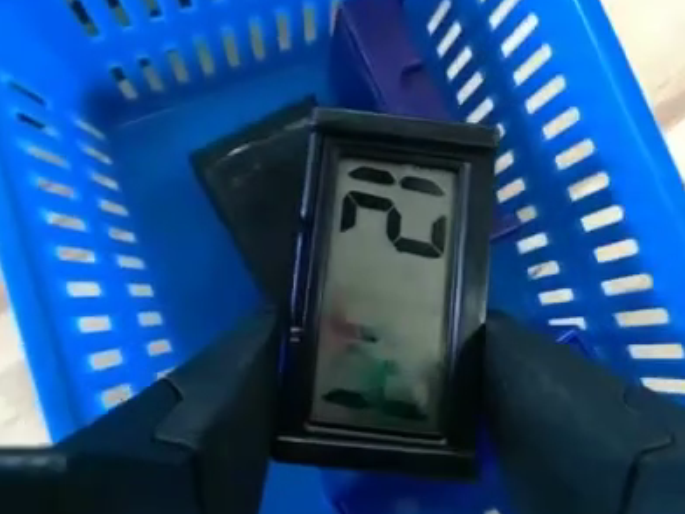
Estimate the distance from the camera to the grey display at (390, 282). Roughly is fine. 10 cm
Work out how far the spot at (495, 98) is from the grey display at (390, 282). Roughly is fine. 6 cm
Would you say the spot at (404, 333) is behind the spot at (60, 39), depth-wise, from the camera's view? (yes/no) no
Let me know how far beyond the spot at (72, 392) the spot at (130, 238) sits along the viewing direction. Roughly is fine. 5 cm
